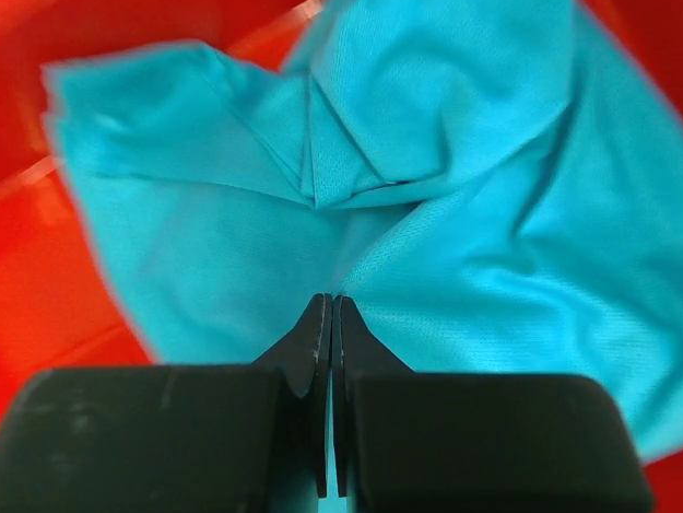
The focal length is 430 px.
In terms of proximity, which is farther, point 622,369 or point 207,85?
point 207,85

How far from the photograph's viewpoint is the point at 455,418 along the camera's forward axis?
0.033 meters

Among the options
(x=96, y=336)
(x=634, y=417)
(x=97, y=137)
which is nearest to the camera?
(x=634, y=417)

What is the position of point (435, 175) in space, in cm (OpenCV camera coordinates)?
(4.0, -3.4, 18.2)

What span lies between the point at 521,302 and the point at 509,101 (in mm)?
84

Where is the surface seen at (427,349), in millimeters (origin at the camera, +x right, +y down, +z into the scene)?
(35, 38, 175)

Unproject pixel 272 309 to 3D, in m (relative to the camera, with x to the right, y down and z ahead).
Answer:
(-0.032, 0.024, 0.196)

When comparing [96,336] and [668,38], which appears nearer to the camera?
[668,38]

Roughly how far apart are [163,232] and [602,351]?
20.0 centimetres

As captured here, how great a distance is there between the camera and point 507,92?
179 millimetres

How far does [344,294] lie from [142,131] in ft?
0.396

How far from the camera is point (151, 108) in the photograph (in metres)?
0.193

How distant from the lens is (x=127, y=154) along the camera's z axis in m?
0.198

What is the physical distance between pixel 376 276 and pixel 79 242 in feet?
0.495

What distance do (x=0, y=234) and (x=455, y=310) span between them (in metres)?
0.225

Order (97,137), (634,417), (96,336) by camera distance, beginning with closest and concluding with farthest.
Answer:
(634,417) → (97,137) → (96,336)

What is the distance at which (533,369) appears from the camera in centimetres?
17.4

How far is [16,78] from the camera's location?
160 millimetres

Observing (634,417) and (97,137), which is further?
(97,137)

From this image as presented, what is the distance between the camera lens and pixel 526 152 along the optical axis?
19.1cm

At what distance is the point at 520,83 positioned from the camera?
17.8 cm

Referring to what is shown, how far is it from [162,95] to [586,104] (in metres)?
0.189

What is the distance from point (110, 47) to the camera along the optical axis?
0.167 m
